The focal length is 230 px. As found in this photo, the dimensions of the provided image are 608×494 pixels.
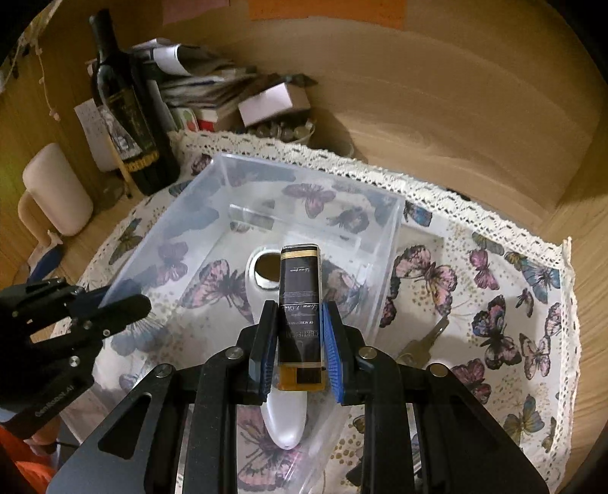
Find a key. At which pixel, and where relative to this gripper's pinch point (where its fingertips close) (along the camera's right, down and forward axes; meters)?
[425,342], offset (0.107, 0.040, 0.039)

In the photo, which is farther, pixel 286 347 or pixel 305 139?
pixel 305 139

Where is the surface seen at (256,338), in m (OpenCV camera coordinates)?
(-0.016, 0.034, 0.087)

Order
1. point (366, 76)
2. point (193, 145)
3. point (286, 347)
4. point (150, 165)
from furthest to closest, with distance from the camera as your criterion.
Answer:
1. point (193, 145)
2. point (150, 165)
3. point (366, 76)
4. point (286, 347)

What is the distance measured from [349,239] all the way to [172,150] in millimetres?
279

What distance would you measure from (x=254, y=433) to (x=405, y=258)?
0.669ft

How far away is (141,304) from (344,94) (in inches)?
12.92

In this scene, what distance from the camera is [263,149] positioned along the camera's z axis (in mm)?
258

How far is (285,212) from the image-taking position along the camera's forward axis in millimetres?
225

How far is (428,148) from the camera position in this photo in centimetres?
27.0

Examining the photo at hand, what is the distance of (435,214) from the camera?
9.59 inches

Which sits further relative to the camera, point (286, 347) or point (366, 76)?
point (366, 76)

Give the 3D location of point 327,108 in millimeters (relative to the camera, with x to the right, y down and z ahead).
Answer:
(42, -205, 289)

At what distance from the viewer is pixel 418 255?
21.6 centimetres

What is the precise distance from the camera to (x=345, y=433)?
0.425 ft

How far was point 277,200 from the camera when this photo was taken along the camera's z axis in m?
0.214

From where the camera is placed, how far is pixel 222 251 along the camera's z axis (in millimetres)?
220

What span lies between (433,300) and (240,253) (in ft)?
0.616
